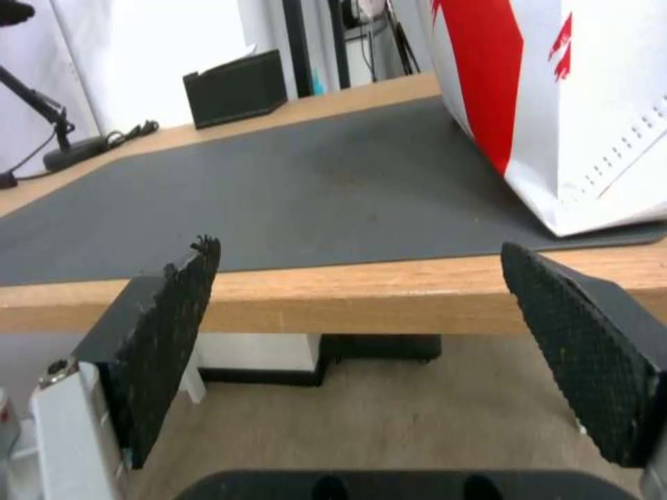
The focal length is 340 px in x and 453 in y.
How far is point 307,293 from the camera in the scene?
24.5 cm

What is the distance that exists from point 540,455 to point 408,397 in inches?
14.74

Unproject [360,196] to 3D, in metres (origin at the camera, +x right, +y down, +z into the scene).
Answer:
(0.025, -0.039, 0.336)

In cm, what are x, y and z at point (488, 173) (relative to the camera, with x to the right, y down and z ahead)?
(14.3, -5.3, 31.5)

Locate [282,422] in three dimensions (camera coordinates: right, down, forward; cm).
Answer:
(-17.7, 44.0, 114.2)

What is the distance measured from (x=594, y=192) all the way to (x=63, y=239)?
21.45 inches

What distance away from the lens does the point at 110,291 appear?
11.78 inches

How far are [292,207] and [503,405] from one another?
948 mm

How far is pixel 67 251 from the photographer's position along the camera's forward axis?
1.278 ft

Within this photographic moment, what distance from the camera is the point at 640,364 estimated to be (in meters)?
0.071

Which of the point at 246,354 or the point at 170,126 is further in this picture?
the point at 246,354

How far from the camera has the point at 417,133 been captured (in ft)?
1.438

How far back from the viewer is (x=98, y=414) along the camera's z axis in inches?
2.62

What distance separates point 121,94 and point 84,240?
740 mm

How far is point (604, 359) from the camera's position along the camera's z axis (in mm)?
79

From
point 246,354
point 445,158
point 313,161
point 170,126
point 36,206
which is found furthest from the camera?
point 246,354

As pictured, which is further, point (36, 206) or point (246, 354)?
point (246, 354)

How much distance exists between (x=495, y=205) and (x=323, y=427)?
96.0 centimetres

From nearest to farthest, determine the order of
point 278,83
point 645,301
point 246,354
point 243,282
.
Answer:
point 645,301
point 243,282
point 278,83
point 246,354

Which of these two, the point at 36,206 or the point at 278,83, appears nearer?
the point at 36,206

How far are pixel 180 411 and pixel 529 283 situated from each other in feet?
4.623

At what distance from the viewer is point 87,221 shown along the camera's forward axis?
450 millimetres

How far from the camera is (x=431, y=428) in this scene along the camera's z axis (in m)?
1.016
